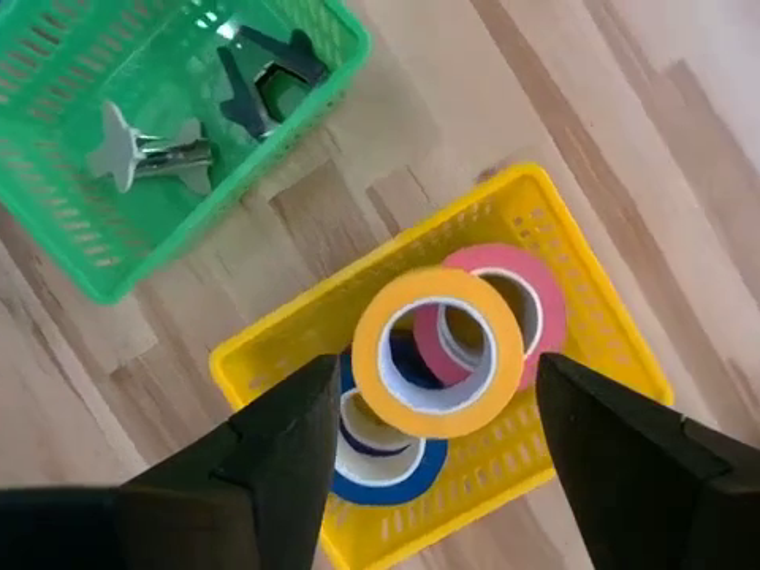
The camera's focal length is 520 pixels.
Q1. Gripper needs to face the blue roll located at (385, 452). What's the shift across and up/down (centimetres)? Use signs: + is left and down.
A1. (1.6, 9.7)

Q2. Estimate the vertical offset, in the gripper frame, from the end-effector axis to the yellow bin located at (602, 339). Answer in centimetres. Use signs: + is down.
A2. 4.3

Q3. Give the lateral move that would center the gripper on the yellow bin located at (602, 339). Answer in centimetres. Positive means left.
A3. -7.7

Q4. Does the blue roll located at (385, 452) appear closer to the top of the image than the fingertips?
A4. No.

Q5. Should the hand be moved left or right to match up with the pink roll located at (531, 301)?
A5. right

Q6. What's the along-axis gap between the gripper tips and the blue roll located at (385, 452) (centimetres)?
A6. 9.7

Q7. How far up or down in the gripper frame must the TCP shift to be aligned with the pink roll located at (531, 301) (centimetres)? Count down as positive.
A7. 2.1

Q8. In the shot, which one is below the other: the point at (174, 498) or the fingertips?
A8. The point at (174, 498).

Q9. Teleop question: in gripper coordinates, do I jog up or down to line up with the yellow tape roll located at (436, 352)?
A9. down

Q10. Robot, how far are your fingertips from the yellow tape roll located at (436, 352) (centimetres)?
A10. 9.6

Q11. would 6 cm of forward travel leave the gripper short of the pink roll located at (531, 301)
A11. Yes.

